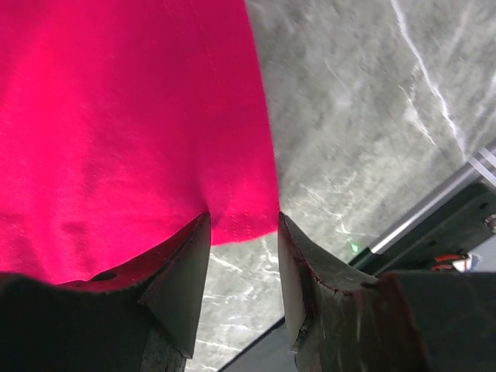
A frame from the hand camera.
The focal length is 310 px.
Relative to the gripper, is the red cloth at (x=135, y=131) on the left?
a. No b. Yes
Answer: b. Yes
